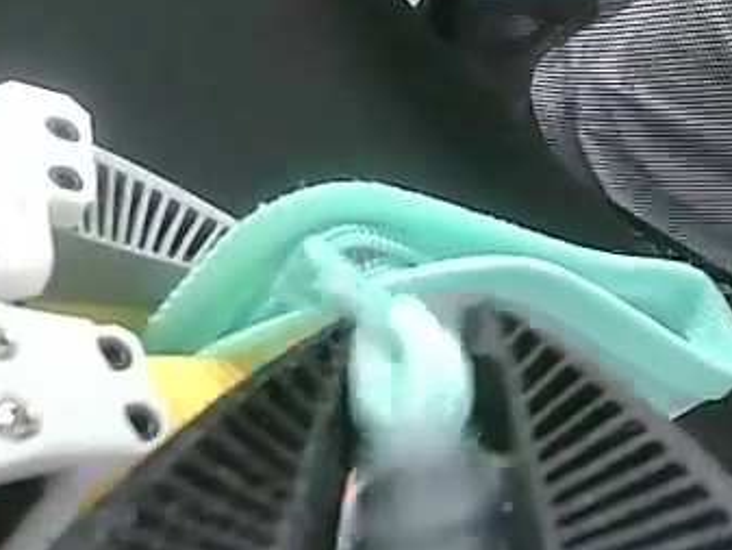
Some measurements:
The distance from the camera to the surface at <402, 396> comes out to 11.5cm.
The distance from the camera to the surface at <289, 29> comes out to 60.2cm.
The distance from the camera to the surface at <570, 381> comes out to 11.0cm.
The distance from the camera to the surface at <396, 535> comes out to 10.8cm.
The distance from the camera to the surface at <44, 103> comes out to 15.7cm.
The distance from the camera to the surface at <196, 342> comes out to 17.4cm.
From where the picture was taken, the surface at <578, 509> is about 9.1cm away.
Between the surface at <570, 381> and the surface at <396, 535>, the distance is 2.5cm.
